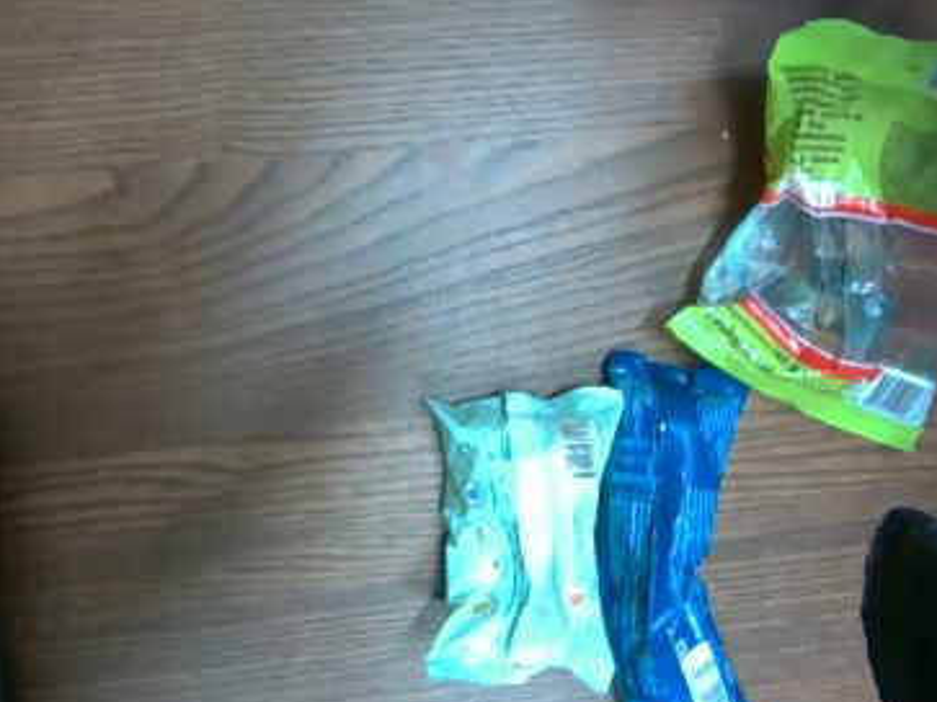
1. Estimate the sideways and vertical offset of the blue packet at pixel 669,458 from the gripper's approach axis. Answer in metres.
0.110 m to the right / 0.161 m down.
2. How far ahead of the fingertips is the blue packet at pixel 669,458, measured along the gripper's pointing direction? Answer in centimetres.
21.2 cm.
